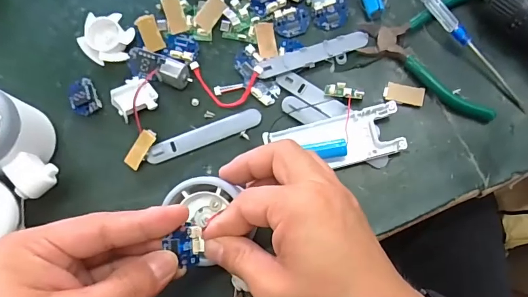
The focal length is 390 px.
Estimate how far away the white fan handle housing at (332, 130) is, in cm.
30.7
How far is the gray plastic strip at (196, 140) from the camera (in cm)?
31.3
